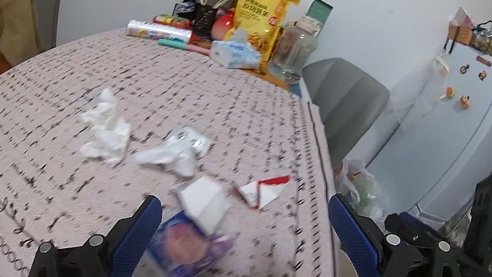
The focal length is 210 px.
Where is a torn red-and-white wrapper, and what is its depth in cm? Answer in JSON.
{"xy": [261, 192], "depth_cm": 24.4}
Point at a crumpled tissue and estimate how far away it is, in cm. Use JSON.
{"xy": [173, 157], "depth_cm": 19.4}
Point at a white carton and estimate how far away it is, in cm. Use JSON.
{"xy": [205, 204], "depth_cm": 16.3}
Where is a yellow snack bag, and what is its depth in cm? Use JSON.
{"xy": [261, 18], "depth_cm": 65.0}
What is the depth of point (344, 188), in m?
1.012
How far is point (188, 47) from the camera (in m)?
0.551
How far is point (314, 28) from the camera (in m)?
0.561
